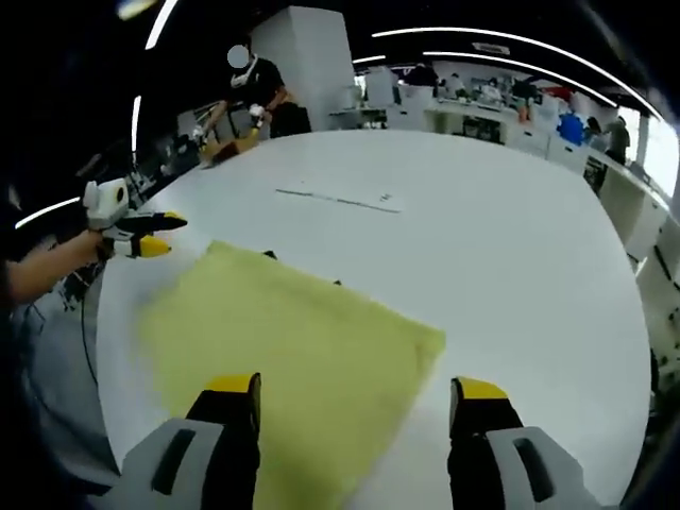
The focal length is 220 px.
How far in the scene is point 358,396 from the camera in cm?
15.1

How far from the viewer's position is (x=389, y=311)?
7.86 inches

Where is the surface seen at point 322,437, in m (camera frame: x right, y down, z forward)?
(-0.021, 0.118, 0.131)

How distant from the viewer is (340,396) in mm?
152

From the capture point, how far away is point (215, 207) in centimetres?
49.0

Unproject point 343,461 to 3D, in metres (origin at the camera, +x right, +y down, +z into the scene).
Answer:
(-0.006, 0.131, 0.116)

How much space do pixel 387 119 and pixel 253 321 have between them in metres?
2.317

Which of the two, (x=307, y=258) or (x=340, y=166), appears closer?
(x=307, y=258)

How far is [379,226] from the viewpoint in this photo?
0.305 meters

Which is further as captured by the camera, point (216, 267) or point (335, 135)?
point (335, 135)

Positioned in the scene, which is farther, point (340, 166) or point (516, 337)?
point (340, 166)

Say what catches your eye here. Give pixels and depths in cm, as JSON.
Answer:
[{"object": "person", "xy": [253, 90], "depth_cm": 97.5}, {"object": "table", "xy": [510, 255], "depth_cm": 23.0}]

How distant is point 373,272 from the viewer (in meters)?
0.246

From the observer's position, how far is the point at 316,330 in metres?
0.198

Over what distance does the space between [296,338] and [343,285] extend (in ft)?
0.249

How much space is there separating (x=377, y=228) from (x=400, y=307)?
0.131 m

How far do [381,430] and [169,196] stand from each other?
4.360 ft

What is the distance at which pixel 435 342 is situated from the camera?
0.174m
